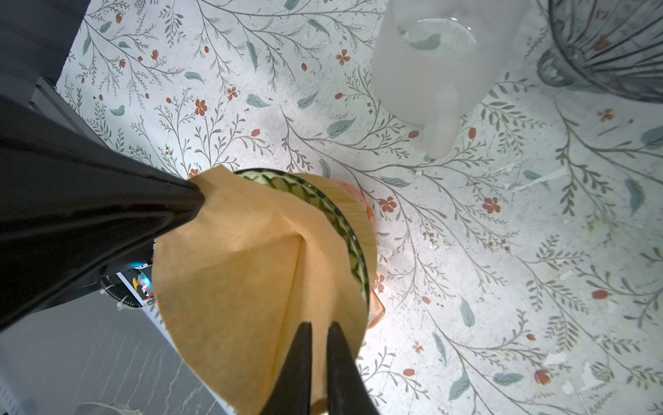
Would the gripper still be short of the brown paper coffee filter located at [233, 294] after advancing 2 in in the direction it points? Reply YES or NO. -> NO.
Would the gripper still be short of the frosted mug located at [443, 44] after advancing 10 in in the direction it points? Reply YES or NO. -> NO.
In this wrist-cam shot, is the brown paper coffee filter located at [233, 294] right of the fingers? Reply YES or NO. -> NO.
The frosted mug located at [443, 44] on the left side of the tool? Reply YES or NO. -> NO.
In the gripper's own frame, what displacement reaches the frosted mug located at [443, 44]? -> 4.6 in right / 4.5 in up / 7.4 in forward.
